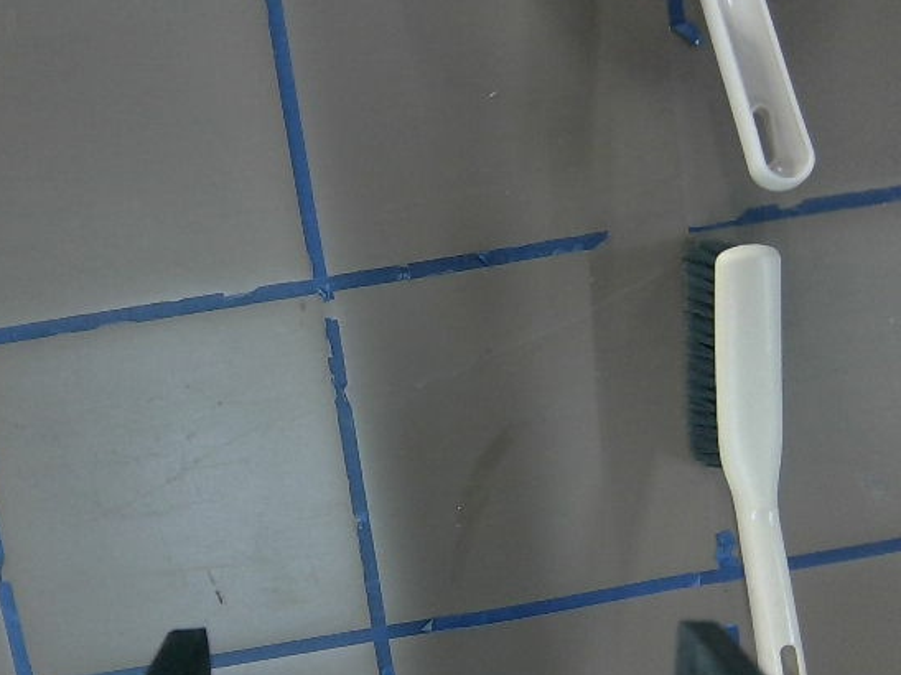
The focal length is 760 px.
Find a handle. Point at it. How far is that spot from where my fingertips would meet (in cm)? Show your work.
Where the fingertips would meet: pixel (437, 645), depth ~ 16.0 cm
Handle: pixel (774, 139), depth ~ 41.3 cm
Ahead = object depth - fingertip depth = 41.3 - 16.0 = 25.3 cm
Right of the fingertips ~ 20.2 cm
Down from the fingertips ~ -18.4 cm
Straight-line distance = sqrt(ahead**2 + right**2 + down**2) = sqrt(25.3**2 + 20.2**2 + (-18.4)**2) = 37.2 cm
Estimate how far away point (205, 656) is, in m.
0.141
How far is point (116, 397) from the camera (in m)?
0.489
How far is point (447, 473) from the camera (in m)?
0.505
